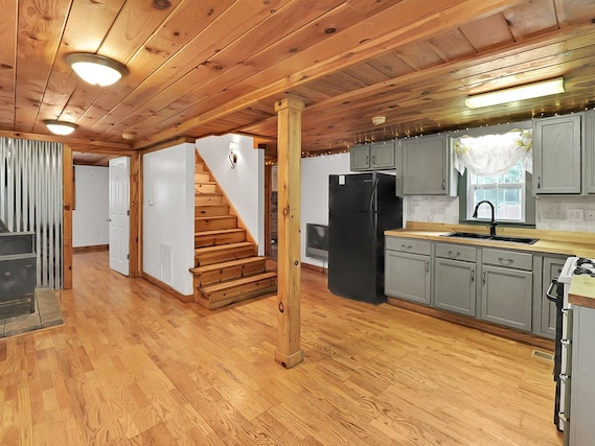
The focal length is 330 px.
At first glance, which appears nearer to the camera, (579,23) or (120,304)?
(579,23)

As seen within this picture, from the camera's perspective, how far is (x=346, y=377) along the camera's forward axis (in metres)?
2.43

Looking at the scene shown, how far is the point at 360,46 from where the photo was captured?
5.98 ft

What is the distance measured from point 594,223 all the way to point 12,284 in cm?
584

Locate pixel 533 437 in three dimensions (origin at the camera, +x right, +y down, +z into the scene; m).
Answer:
(1.32, 1.20, 1.80)

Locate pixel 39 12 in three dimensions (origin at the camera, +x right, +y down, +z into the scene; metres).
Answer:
(-1.19, -0.98, 1.54)

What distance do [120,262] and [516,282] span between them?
569 cm

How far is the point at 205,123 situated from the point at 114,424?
8.77ft

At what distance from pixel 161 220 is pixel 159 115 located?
1.77m

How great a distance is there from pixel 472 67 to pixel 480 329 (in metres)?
2.54

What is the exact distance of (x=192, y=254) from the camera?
425cm

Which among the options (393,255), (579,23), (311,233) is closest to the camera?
(579,23)

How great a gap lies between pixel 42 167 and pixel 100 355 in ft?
10.4

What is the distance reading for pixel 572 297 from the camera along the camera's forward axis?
146 centimetres

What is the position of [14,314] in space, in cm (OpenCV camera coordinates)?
(-302, 98, 357)

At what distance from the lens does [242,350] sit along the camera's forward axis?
2.88m

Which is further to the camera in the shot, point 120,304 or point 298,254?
point 120,304

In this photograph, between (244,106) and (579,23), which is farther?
(244,106)

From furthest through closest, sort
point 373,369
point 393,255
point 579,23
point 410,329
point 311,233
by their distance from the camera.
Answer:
point 311,233 → point 393,255 → point 410,329 → point 373,369 → point 579,23

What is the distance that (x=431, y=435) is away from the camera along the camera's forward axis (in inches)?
72.1

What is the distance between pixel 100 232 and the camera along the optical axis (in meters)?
8.03

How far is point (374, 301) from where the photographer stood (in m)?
4.04

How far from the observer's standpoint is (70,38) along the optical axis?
70.2 inches
